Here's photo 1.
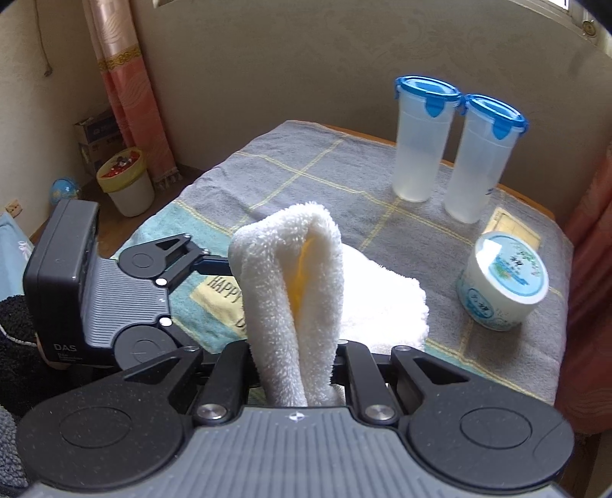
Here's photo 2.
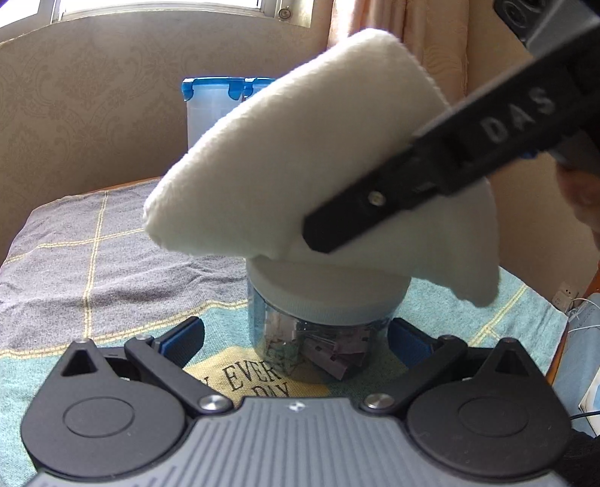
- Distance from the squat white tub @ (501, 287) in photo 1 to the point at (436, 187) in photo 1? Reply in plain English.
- About 0.230 metres, straight-line.
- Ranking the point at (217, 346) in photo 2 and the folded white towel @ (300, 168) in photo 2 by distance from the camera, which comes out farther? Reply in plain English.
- The point at (217, 346) in photo 2 is more distant.
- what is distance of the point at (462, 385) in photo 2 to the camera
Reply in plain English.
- Maybe 0.058 metres.
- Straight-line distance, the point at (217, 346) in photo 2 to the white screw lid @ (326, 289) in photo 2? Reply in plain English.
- 0.097 metres
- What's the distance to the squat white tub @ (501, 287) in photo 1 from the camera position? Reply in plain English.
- Approximately 0.214 metres.
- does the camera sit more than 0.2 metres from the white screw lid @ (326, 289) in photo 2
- nope
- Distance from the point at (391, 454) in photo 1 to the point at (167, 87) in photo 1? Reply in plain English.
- The distance is about 1.368 metres.
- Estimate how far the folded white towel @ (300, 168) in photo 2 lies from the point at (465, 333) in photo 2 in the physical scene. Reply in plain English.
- It comes to 0.203 metres.
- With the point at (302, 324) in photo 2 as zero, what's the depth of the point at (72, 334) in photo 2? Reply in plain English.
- The point at (72, 334) in photo 2 is farther by 0.028 metres.
